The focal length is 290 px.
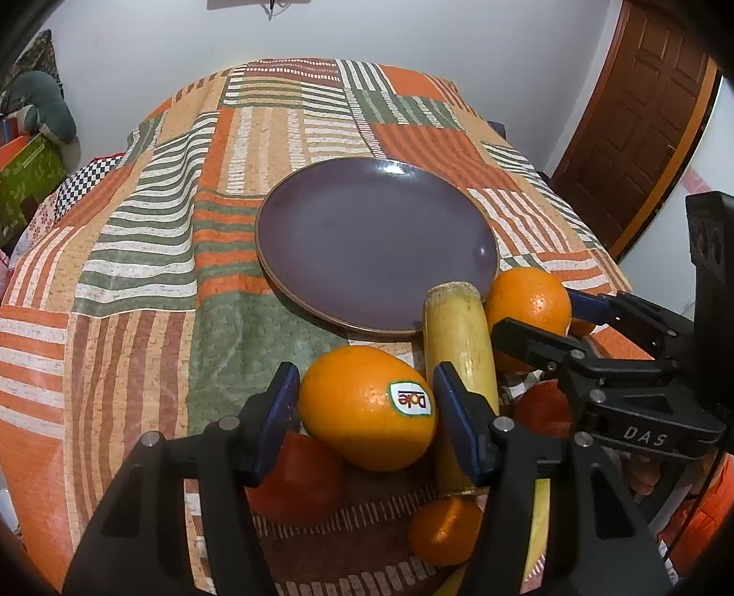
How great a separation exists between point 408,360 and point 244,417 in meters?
0.105

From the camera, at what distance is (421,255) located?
0.719 feet

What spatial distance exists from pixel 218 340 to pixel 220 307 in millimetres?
21

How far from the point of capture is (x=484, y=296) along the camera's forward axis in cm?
18.4

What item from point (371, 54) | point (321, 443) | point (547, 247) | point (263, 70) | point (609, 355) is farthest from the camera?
point (371, 54)

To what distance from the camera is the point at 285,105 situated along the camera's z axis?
1.064 ft

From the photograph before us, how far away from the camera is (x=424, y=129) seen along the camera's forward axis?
1.246ft

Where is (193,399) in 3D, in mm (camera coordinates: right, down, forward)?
(-98, 57, 132)

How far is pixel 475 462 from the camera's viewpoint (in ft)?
0.203

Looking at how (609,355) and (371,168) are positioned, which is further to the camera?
(371,168)

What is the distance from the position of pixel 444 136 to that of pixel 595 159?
1850 mm

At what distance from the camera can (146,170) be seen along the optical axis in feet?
0.827

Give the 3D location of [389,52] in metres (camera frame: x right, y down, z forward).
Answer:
(0.101, -1.086, 0.913)

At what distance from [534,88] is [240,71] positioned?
5.694 ft

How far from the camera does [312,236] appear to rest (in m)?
0.209

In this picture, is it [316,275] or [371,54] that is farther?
[371,54]

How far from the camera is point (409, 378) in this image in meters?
0.104
